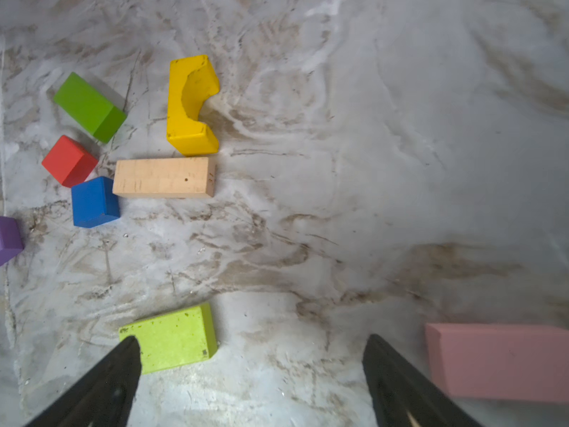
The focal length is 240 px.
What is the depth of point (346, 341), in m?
0.14
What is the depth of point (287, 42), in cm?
18.9
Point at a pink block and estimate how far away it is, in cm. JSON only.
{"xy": [515, 362], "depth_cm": 11.8}
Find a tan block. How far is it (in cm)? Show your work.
Position in the image: (154, 178)
Edges: (164, 158), (164, 197)
Size in pixels = 197 - 158 = 39 px
Actual size ≈ 2.7 cm
Depth = focal length * actual size / size in pixels = 240 * 2.7 / 39 = 16.6 cm
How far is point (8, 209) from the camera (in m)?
0.21
